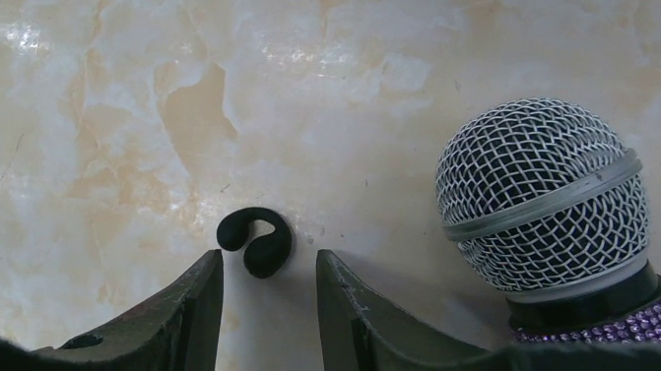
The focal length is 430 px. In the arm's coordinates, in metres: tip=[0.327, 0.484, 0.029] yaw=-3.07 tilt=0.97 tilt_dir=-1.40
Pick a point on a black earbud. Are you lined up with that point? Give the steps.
Black earbud: at (267, 252)
Where the gripper would land if it went straight down: (270, 260)
Error right in the picture ≈ -0.001 m
Error up in the picture ≈ 0.003 m
Picture right, in the arm's axes = (cos(yaw), sin(yaw)) = (cos(-3.07), sin(-3.07)) = (-0.997, -0.072)
Picture up, in the arm's axes = (-sin(yaw), cos(yaw)) = (0.072, -0.997)
Move = error right × picture right + error up × picture up = -0.001 × (-0.997, -0.072) + 0.003 × (0.072, -0.997) = (0.001, -0.003) m
Target = tip + move = (0.327, 0.484) + (0.001, -0.003) = (0.328, 0.481) m
Length of the move = √(0.001² + (-0.003)²) = 0.003 m
Lined up (within 0.02 m)? 0.003 < 0.02, so yes
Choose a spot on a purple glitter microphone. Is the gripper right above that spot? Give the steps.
Purple glitter microphone: at (543, 193)
Where the gripper would land if it went straight down: (270, 260)
Error right in the picture ≈ 0.072 m
Error up in the picture ≈ 0.019 m
Picture right, in the arm's axes = (cos(yaw), sin(yaw)) = (cos(-3.07), sin(-3.07)) = (-0.997, -0.072)
Picture up, in the arm's axes = (-sin(yaw), cos(yaw)) = (0.072, -0.997)
Move = error right × picture right + error up × picture up = 0.072 × (-0.997, -0.072) + 0.019 × (0.072, -0.997) = (-0.070, -0.024) m
Target = tip + move = (0.327, 0.484) + (-0.070, -0.024) = (0.257, 0.460) m
Length of the move = √((-0.070)² + (-0.024)²) = 0.074 m
Lined up (within 0.02 m)? 0.074 ≥ 0.02, so no
